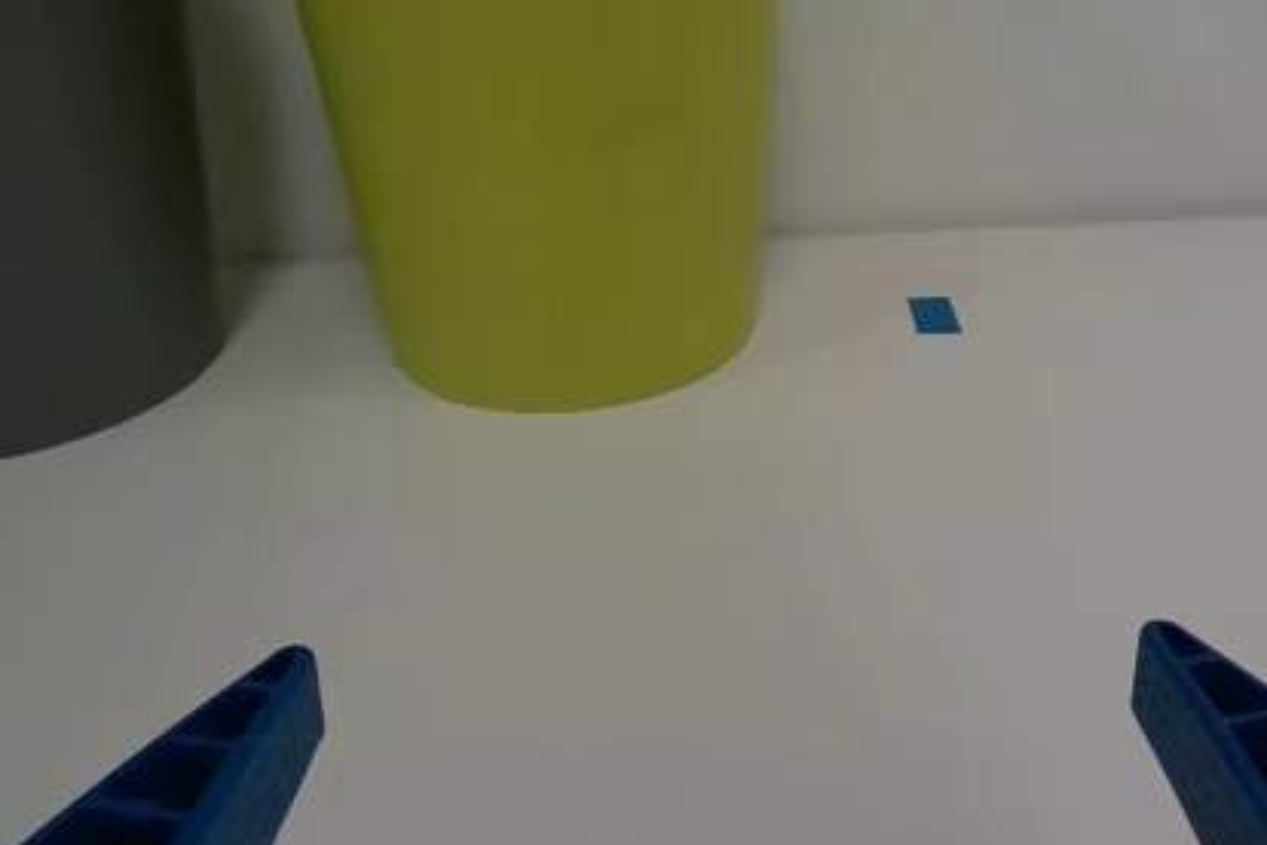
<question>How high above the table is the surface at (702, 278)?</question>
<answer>Approx. 0.043 meters.</answer>
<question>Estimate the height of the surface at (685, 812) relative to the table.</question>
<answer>Approx. 0.000 meters.</answer>
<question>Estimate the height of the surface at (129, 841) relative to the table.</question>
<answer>Approx. 0.126 meters.</answer>
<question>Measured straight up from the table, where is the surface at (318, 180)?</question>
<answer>Approx. 0.041 meters.</answer>
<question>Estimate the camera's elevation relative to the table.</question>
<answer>Approx. 0.224 meters.</answer>
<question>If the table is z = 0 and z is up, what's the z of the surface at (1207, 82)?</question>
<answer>Approx. 0.071 meters.</answer>
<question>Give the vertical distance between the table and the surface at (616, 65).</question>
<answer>Approx. 0.133 meters.</answer>
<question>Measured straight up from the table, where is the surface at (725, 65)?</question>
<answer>Approx. 0.125 meters.</answer>
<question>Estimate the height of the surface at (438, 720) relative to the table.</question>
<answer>Approx. 0.000 meters.</answer>
